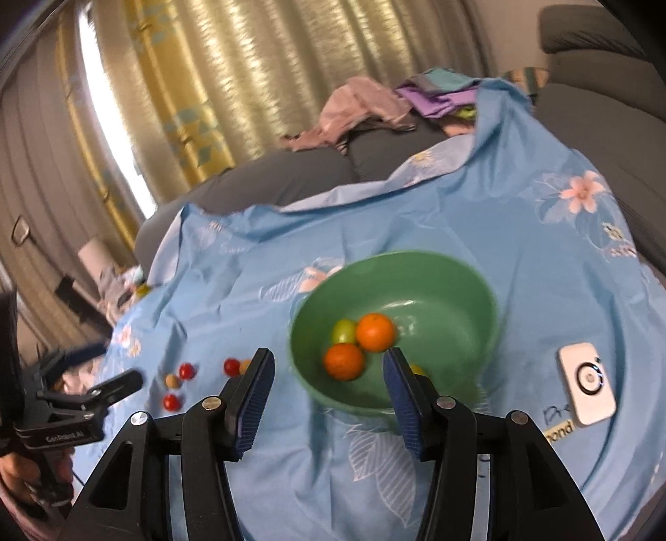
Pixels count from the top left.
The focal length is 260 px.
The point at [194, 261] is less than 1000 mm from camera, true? yes
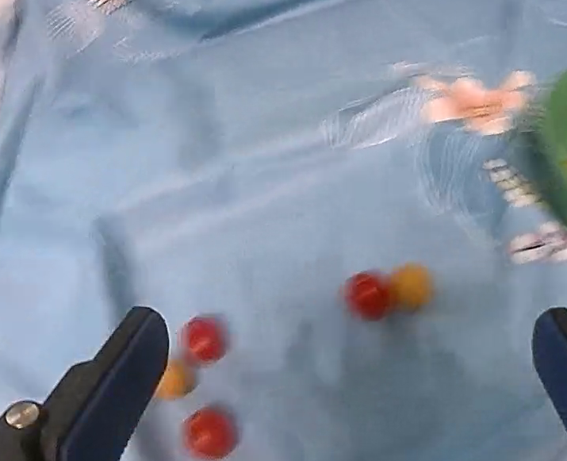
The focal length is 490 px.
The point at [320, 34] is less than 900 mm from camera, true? yes
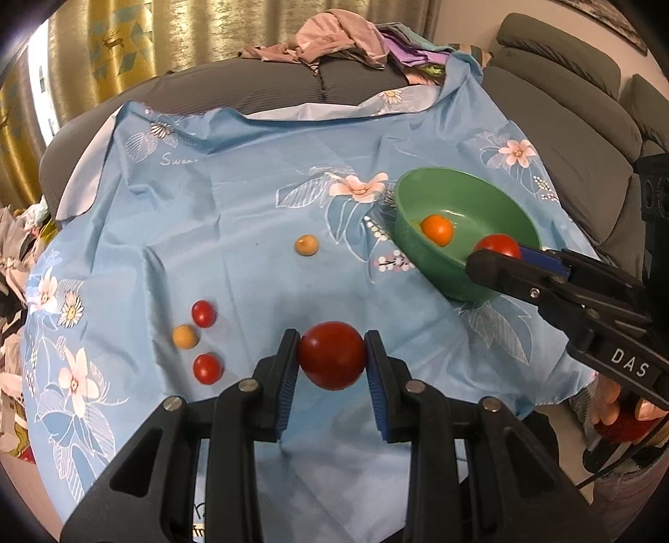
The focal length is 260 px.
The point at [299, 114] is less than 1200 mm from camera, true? yes
